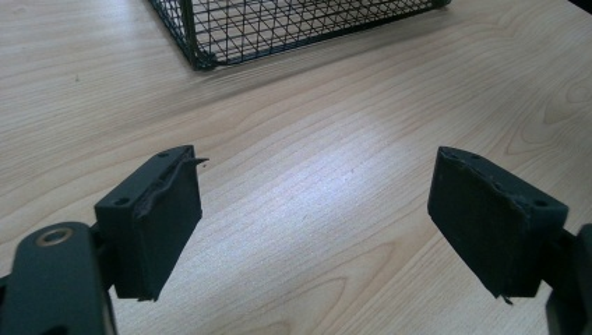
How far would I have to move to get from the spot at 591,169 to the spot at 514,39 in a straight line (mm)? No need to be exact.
179 millimetres
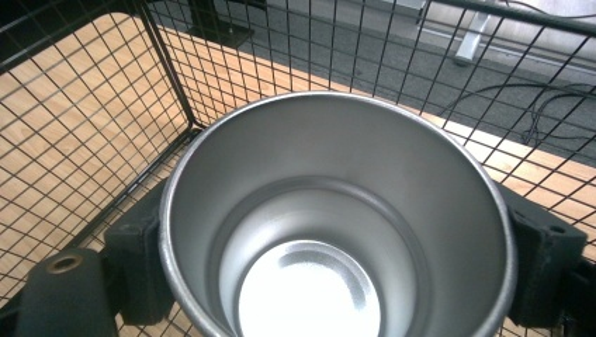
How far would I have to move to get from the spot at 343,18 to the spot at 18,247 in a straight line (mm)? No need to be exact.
1564 millimetres
